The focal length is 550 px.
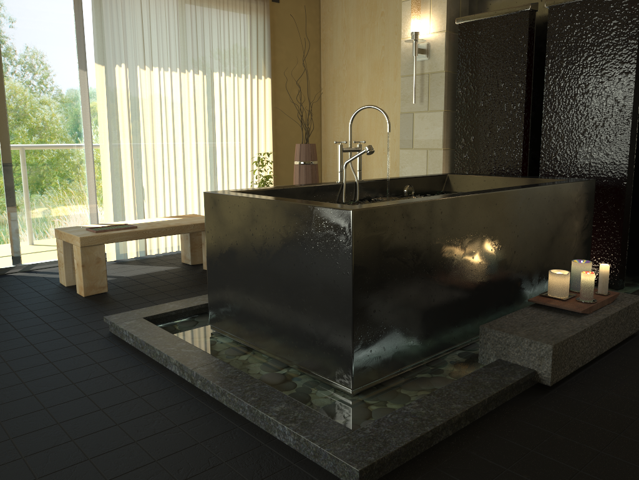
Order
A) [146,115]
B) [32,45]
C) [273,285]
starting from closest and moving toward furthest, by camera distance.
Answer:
1. [273,285]
2. [32,45]
3. [146,115]

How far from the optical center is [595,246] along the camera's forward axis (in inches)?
147

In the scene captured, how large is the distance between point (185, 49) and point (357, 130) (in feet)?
6.10

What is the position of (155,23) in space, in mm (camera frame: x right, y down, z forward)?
(-1387, -1760, 4687)

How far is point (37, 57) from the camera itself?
430 centimetres

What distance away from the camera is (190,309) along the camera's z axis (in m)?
3.13

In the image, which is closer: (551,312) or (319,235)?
(319,235)

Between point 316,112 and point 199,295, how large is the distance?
3035 mm

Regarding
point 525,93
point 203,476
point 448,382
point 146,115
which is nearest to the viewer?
point 203,476

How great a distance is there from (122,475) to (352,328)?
3.01 feet

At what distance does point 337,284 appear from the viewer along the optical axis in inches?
83.9

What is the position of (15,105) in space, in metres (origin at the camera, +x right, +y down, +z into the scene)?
(-2.33, -0.96, 4.23)

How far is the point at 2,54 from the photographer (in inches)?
163

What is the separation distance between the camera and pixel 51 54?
4361 mm

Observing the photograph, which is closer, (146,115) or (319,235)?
(319,235)

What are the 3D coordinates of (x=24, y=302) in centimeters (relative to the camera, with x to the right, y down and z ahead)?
(-189, 45, 354)

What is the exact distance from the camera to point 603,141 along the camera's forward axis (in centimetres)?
362

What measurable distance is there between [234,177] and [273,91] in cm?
99

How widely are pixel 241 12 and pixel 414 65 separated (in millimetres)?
1813

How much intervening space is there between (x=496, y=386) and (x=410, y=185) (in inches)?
74.2

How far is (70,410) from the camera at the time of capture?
6.89ft

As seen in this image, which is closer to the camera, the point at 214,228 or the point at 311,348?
the point at 311,348

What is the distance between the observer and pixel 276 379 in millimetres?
2322
